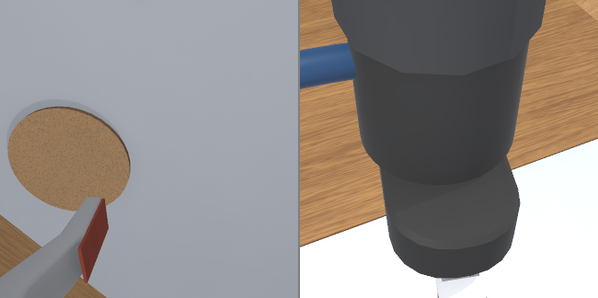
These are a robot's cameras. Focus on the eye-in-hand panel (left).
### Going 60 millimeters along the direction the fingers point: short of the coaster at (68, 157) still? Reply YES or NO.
YES

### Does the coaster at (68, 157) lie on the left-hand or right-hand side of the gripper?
Left

